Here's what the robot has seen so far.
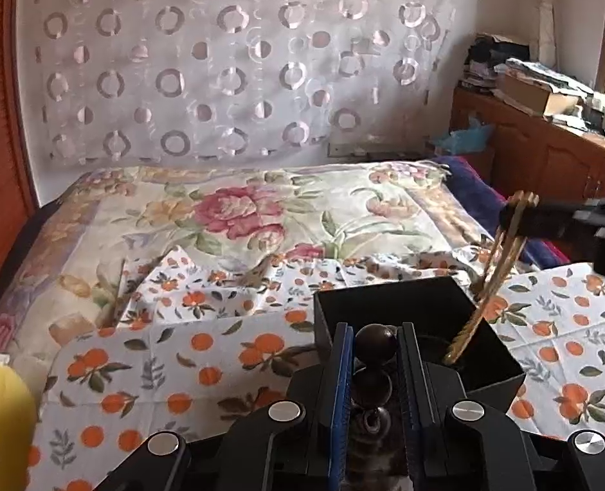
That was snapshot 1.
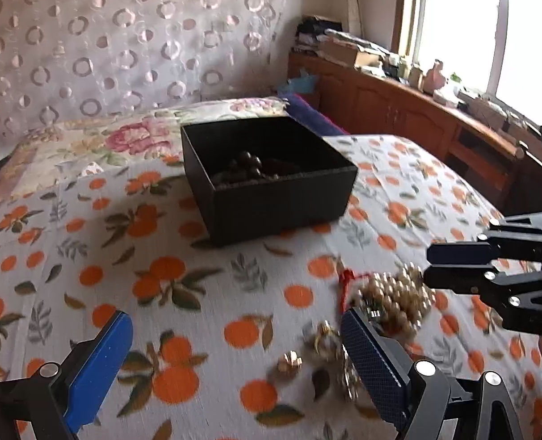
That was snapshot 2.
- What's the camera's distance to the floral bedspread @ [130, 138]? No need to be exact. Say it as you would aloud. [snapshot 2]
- three feet
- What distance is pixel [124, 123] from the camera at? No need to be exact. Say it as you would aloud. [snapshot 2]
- four feet
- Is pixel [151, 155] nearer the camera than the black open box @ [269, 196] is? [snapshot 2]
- no
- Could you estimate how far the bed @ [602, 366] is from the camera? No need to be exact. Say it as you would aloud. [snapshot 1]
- one foot
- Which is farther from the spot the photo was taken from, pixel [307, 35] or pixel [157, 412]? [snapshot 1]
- pixel [307, 35]
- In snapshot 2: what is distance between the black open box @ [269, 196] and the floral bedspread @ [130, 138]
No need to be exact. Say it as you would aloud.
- three feet
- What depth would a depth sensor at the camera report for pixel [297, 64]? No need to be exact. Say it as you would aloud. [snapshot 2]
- seven feet
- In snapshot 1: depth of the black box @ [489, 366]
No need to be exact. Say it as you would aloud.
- one foot
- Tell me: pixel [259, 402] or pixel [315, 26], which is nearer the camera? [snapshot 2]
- pixel [259, 402]
